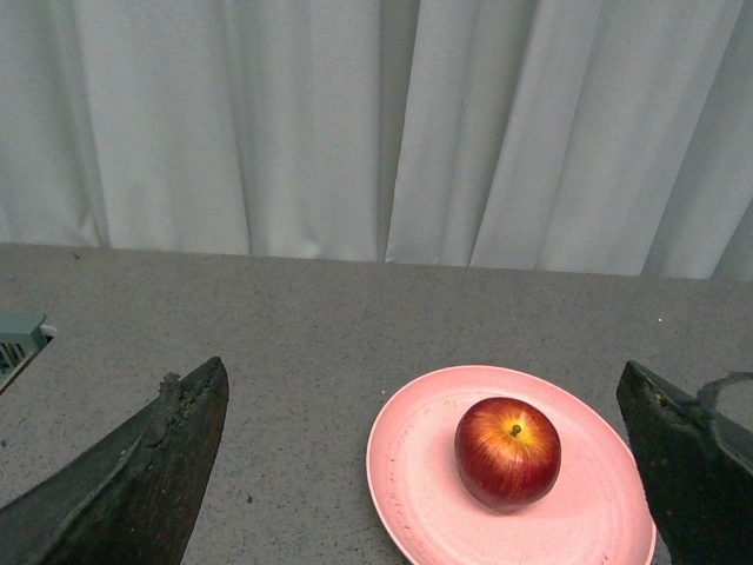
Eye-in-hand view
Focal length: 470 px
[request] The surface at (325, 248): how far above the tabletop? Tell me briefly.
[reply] Measured up from the tabletop, the surface at (325, 248) is at 0.018 m.
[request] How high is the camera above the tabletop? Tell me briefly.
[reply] The camera is 0.349 m above the tabletop.
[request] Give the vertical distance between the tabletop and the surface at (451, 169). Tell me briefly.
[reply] Measured up from the tabletop, the surface at (451, 169) is at 0.148 m.
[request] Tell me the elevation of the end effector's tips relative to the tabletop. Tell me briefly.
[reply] The fingertips are 0.278 m off the tabletop.
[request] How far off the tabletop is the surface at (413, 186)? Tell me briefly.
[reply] The surface at (413, 186) is 0.124 m above the tabletop.
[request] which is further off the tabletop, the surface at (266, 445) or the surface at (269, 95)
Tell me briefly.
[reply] The one that's higher is the surface at (269, 95).
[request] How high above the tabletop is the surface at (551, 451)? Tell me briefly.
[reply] Relative to the tabletop, the height of the surface at (551, 451) is 0.071 m.
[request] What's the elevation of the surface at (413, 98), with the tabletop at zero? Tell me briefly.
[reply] Measured up from the tabletop, the surface at (413, 98) is at 0.235 m.
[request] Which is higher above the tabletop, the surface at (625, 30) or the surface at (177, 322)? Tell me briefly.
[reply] The one that's higher is the surface at (625, 30).
